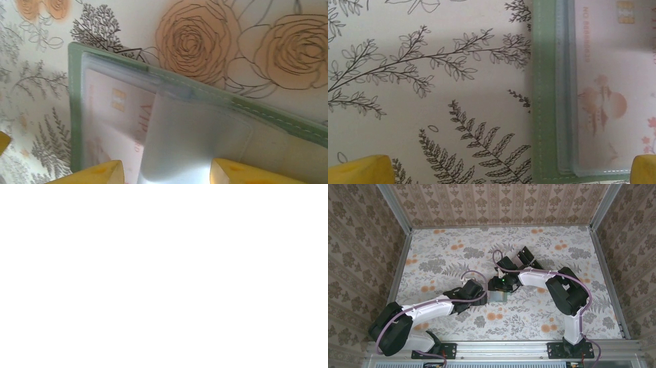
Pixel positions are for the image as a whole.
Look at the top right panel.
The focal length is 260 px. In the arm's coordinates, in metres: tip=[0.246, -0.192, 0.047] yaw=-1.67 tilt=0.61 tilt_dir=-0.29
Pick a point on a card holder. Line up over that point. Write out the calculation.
Card holder: at (544, 76)
Going straight down, the gripper lands at: (512, 150)
Error right in the picture ≈ 0.016 m
Error up in the picture ≈ 0.036 m
Picture right, in the arm's axes = (cos(yaw), sin(yaw)) = (cos(-1.67), sin(-1.67)) = (-0.099, -0.995)
Picture up, in the arm's axes = (-sin(yaw), cos(yaw)) = (0.995, -0.099)
Move = error right × picture right + error up × picture up = 0.016 × (-0.099, -0.995) + 0.036 × (0.995, -0.099) = (0.034, -0.019) m
Target = tip + move = (0.246, -0.192) + (0.034, -0.019) = (0.280, -0.211) m
Length of the move = √(0.034² + (-0.019)²) = 0.039 m
Lined up before the move (within 0.02 m)? 0.039 ≥ 0.02, so no
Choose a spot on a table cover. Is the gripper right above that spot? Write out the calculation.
Table cover: at (401, 111)
Going straight down, the gripper lands at: (512, 150)
Error right in the picture ≈ -0.053 m
Error up in the picture ≈ 0.020 m
Picture right, in the arm's axes = (cos(yaw), sin(yaw)) = (cos(-1.67), sin(-1.67)) = (-0.099, -0.995)
Picture up, in the arm's axes = (-sin(yaw), cos(yaw)) = (0.995, -0.099)
Move = error right × picture right + error up × picture up = -0.053 × (-0.099, -0.995) + 0.020 × (0.995, -0.099) = (0.025, 0.051) m
Target = tip + move = (0.246, -0.192) + (0.025, 0.051) = (0.271, -0.141) m
Length of the move = √(0.025² + 0.051²) = 0.057 m
Lined up (within 0.02 m)? 0.057 ≥ 0.02, so no
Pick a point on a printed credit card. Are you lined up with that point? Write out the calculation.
Printed credit card: at (615, 76)
Going straight down, the gripper lands at: (512, 150)
Error right in the picture ≈ 0.050 m
Error up in the picture ≈ 0.034 m
Picture right, in the arm's axes = (cos(yaw), sin(yaw)) = (cos(-1.67), sin(-1.67)) = (-0.099, -0.995)
Picture up, in the arm's axes = (-sin(yaw), cos(yaw)) = (0.995, -0.099)
Move = error right × picture right + error up × picture up = 0.050 × (-0.099, -0.995) + 0.034 × (0.995, -0.099) = (0.029, -0.053) m
Target = tip + move = (0.246, -0.192) + (0.029, -0.053) = (0.275, -0.245) m
Length of the move = √(0.029² + (-0.053)²) = 0.060 m
Lined up (within 0.02 m)? 0.060 ≥ 0.02, so no
